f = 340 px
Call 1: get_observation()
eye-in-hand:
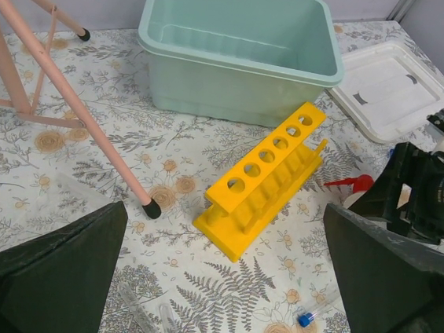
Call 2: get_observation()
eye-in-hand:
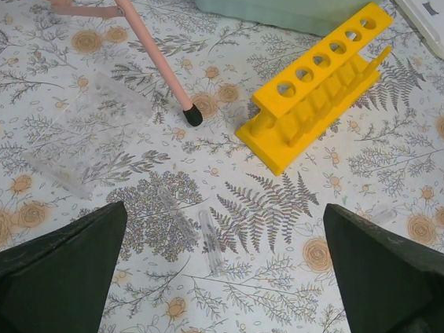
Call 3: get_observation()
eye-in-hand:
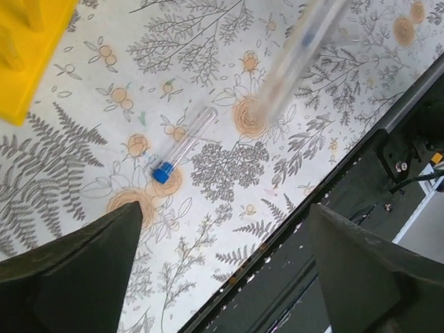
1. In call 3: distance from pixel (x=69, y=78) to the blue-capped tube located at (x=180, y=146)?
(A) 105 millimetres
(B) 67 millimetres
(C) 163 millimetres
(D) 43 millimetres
A
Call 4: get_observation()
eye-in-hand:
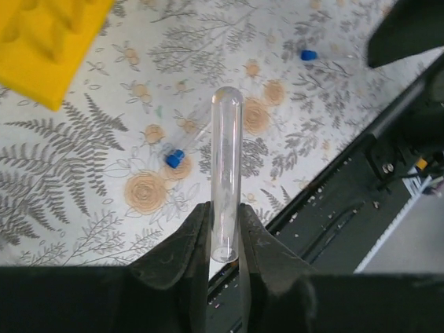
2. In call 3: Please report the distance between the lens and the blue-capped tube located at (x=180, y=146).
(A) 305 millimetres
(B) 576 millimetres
A
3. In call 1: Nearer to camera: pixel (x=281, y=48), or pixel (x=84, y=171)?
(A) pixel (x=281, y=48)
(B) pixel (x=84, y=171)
B
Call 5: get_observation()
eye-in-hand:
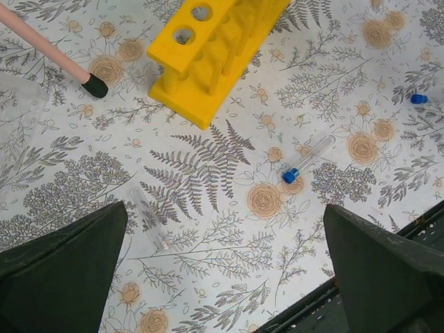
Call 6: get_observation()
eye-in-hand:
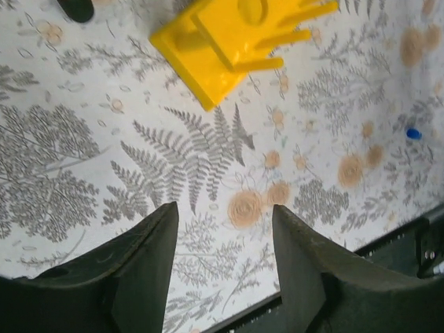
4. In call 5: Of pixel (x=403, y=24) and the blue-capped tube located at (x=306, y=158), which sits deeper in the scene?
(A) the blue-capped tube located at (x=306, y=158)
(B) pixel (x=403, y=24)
B
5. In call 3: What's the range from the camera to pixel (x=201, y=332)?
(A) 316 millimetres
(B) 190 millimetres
A
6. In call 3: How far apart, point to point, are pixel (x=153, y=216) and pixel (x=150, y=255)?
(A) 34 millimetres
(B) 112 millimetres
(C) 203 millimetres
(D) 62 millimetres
A
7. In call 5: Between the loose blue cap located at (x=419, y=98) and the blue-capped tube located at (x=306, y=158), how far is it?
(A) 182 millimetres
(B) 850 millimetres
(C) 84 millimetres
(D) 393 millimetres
A
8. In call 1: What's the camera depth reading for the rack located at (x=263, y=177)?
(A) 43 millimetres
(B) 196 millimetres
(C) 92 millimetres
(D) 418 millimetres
D
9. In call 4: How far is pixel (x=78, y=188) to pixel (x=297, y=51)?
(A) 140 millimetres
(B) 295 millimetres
B
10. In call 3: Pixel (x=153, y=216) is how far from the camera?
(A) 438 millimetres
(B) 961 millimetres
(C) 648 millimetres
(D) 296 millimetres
D
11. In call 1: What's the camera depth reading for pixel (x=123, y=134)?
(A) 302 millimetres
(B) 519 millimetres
B
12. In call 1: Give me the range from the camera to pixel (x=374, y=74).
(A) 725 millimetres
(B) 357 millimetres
A
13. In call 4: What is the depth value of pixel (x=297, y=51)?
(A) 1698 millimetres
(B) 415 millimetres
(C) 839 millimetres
B
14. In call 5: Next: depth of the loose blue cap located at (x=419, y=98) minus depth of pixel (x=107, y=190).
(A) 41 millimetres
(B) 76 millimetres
B
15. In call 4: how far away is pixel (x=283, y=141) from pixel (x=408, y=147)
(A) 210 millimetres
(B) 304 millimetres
A
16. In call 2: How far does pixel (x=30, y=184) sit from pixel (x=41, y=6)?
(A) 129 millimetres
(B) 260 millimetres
B
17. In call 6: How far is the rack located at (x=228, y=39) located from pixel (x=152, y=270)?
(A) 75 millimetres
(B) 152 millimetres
B
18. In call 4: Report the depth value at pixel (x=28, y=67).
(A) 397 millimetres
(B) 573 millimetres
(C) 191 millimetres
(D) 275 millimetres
D
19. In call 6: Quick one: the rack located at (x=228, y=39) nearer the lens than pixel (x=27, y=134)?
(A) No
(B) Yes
B
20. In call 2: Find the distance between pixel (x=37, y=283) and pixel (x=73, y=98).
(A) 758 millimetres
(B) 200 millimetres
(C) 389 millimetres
C
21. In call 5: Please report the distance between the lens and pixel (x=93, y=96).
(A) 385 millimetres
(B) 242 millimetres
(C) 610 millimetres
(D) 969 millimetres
A
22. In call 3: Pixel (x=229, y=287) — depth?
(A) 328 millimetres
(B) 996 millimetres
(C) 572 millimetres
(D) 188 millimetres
A
